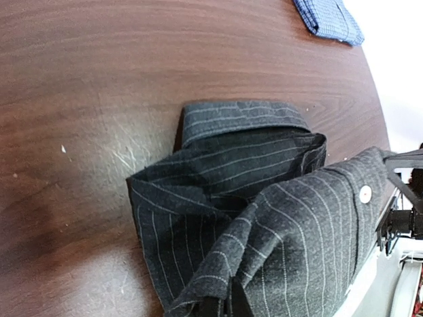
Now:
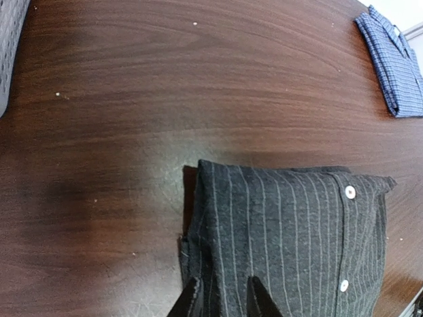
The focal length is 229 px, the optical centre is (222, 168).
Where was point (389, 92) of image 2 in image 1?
[306, 12]
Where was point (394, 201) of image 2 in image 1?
[329, 117]
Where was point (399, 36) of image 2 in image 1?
out of view
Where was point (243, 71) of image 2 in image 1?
out of view
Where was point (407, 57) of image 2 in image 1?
out of view
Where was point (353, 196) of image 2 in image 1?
moved
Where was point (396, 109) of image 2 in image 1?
[316, 27]
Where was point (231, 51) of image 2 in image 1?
out of view
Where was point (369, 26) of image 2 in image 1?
out of view
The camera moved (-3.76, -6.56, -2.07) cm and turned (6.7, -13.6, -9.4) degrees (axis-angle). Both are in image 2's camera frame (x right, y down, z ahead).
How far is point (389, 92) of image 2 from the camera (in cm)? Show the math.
Match in image 1: (306, 12)
Lens distortion: too large to triangulate
Depth by eye ≈ 31.1 cm
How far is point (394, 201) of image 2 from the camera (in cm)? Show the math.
Match in image 1: (329, 117)
Lens distortion: too large to triangulate
Depth by eye ≈ 30.3 cm
